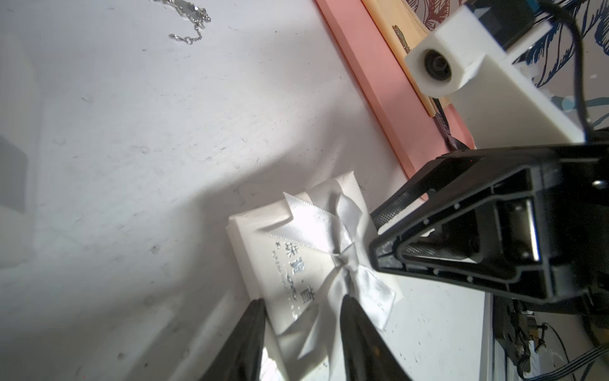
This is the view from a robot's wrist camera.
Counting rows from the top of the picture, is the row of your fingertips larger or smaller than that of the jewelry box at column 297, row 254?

larger

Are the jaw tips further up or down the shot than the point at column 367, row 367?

up

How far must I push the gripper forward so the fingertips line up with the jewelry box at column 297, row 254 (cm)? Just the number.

1.4

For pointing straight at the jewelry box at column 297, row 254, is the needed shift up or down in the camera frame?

up

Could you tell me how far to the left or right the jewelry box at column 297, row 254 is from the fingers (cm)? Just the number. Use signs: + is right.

-0.3

